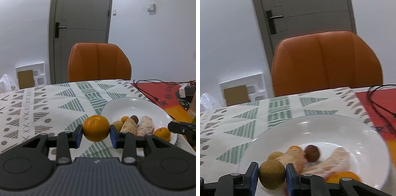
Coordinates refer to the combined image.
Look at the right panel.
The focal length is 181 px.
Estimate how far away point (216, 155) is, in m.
0.341
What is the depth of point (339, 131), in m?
0.285
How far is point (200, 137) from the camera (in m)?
0.404
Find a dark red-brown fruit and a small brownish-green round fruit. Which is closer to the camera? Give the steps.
Dark red-brown fruit: pixel (312, 153), depth: about 25.7 cm
Small brownish-green round fruit: pixel (272, 174), depth: about 12.2 cm
Compare the depths: 12.2 < 25.7
Closer to the camera: small brownish-green round fruit
